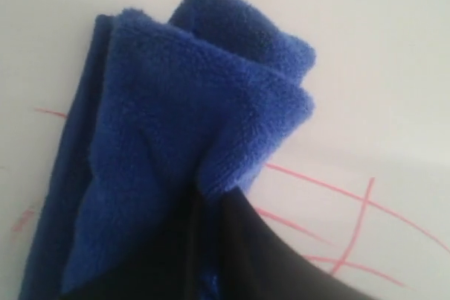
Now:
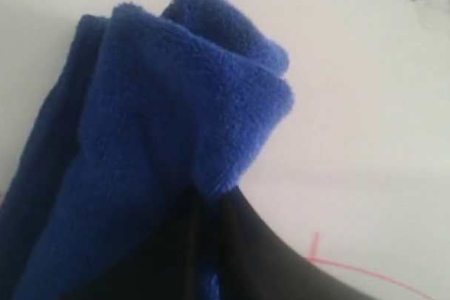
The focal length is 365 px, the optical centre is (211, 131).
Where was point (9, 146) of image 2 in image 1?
hidden
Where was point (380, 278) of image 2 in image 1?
[430, 240]
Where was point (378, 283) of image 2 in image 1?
[428, 245]
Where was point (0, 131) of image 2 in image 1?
hidden
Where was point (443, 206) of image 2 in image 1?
out of view
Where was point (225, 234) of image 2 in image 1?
on the gripper
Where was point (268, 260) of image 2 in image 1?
on the gripper
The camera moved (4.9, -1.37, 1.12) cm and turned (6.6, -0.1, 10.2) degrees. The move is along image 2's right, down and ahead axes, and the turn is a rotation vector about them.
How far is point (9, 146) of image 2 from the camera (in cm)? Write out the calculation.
Same point in image 1: hidden, so can't triangulate
Depth by eye: about 13.8 cm
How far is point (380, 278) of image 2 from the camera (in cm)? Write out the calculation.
Same point in image 1: (430, 240)
Lens distortion: small
With the camera's turn undone = (430, 240) rotated by (-6.6, 0.1, -10.2) degrees = (459, 245)
Disparity in x = 459 - 380 = 79 px
Pixels from centre = 459 - 211 = 248 px
Depth = (focal length * move right - pixels from centre * move ahead) / disparity = (365 * 4.9 - 248 * 1.12) / 79 = (1788.5 - 277.76) / 79 = 1510.74 / 79 = 19.1 cm
